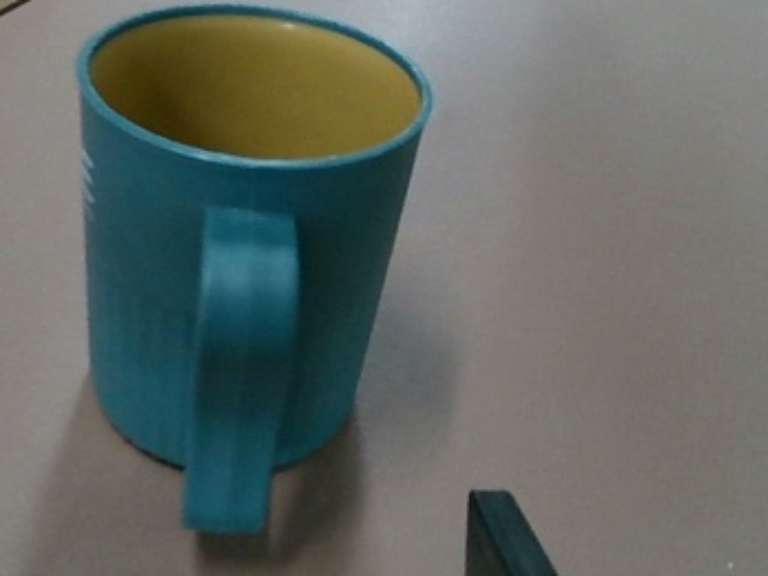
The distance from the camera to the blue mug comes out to 16.4 centimeters.
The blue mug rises 9.3 centimeters from the tabletop.
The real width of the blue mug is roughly 6.8 centimeters.
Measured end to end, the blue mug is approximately 12.8 centimeters.
